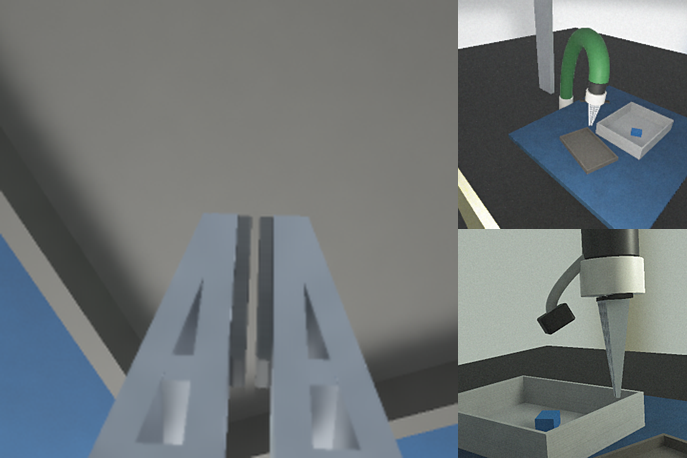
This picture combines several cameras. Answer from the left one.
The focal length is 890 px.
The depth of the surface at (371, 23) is 21.7cm.
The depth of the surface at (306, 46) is 22.3cm.
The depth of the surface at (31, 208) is 25.0cm.
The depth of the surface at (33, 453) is 32.5cm.
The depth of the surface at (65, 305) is 25.8cm.
